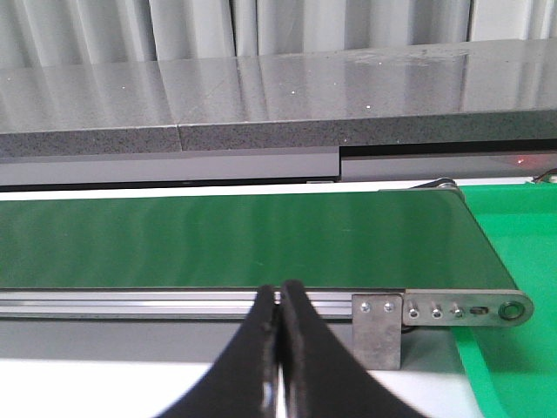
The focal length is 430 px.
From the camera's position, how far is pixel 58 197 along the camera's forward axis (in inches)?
25.17

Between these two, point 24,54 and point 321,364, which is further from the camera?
point 24,54

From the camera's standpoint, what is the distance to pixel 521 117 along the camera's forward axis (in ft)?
1.775

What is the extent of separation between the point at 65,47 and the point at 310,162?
39.22 inches

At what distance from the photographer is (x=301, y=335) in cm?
8.5

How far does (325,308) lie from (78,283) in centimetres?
18.6

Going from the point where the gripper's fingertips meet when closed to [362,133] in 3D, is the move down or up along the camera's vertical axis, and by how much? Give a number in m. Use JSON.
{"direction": "up", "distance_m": 0.119}

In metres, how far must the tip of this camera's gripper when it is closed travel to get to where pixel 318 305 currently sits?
0.192

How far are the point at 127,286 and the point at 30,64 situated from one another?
4.107 ft

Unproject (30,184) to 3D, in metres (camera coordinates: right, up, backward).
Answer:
(-0.380, 0.023, -0.672)

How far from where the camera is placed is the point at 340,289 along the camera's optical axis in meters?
0.299

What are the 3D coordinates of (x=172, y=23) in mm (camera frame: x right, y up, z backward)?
(-280, 475, -1172)

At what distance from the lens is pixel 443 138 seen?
0.564 meters

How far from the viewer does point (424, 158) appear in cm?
59.5

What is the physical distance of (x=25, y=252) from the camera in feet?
1.217

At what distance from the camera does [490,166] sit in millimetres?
592

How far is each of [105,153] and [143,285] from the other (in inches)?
14.19

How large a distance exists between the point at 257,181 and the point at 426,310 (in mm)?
385

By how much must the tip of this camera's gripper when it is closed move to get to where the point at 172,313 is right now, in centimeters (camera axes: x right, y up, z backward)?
(-7.9, -5.2, -19.9)

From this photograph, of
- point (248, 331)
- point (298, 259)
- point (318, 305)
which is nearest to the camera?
point (248, 331)

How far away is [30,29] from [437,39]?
1.119m

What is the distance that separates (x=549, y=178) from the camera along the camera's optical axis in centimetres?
55.4

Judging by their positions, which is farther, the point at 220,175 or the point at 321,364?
the point at 220,175

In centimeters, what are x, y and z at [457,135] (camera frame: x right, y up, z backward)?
(23.6, 8.2, -56.0)

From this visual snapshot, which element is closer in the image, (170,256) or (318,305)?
(318,305)

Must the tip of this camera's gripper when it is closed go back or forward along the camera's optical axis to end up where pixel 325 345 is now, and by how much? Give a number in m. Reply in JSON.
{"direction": "back", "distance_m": 0.035}

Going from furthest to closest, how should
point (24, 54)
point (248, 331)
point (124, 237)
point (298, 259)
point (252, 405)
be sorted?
1. point (24, 54)
2. point (124, 237)
3. point (298, 259)
4. point (248, 331)
5. point (252, 405)
